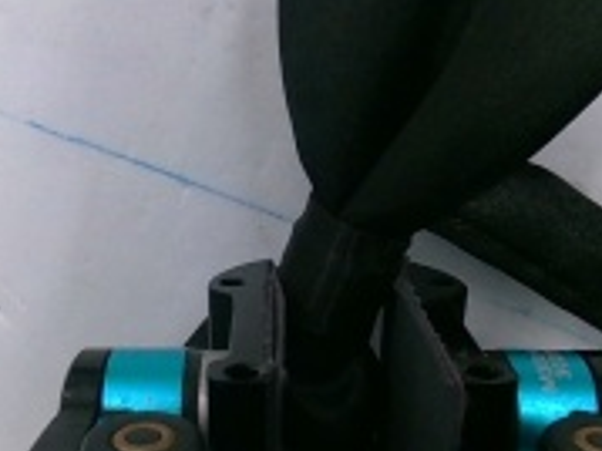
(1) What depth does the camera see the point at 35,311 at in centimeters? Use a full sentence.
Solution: The point at 35,311 has a depth from the camera of 12.2 centimetres.
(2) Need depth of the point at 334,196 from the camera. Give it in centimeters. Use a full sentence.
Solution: The camera is separated from the point at 334,196 by 8.2 centimetres.
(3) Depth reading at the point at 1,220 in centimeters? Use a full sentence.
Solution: The point at 1,220 is at a depth of 12.2 centimetres.
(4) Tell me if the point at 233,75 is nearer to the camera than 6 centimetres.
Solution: No.
